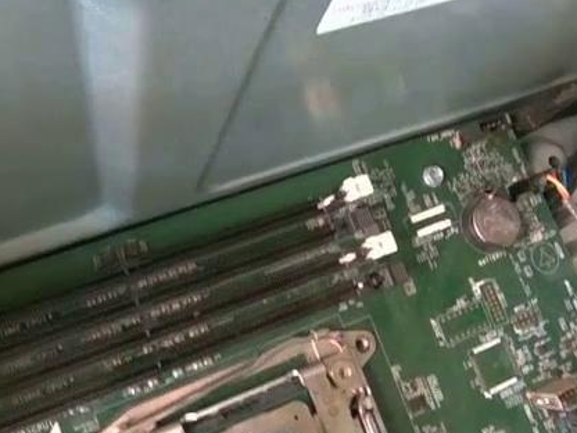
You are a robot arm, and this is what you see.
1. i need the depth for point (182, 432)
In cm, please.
about 15.9 centimeters
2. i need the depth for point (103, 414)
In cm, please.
about 16.0 centimeters
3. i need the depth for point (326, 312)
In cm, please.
about 18.8 centimeters
